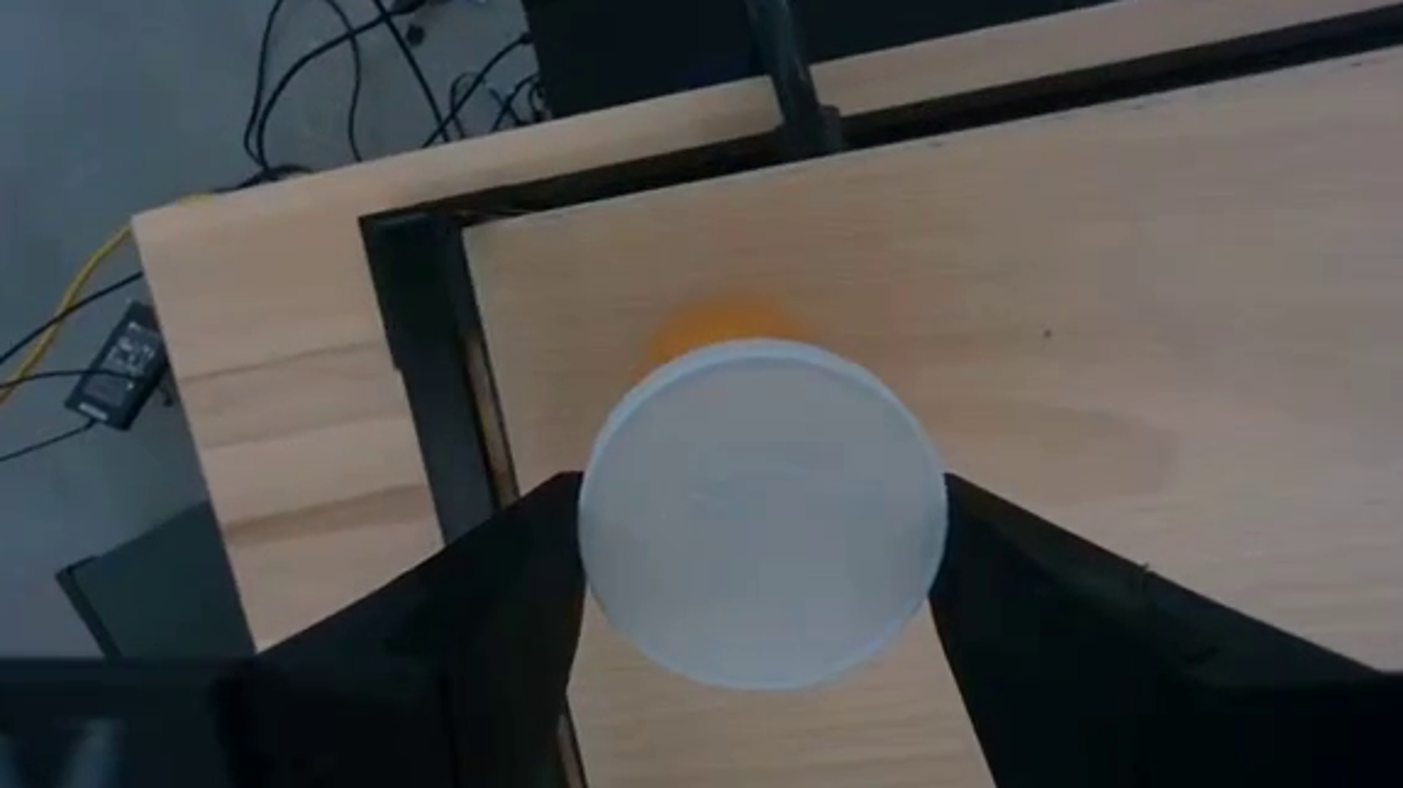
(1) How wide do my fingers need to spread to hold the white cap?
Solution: 4.5 centimeters
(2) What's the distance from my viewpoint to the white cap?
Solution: 9.7 centimeters
